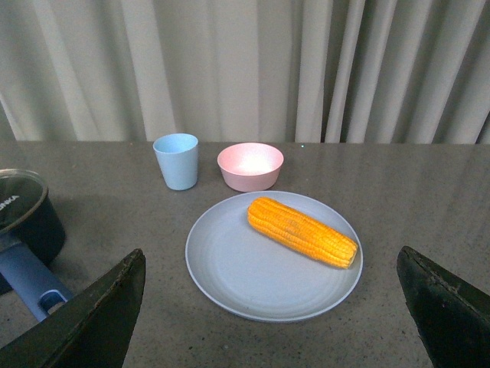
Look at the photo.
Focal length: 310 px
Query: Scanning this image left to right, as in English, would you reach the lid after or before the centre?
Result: before
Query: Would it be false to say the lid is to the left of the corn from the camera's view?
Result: no
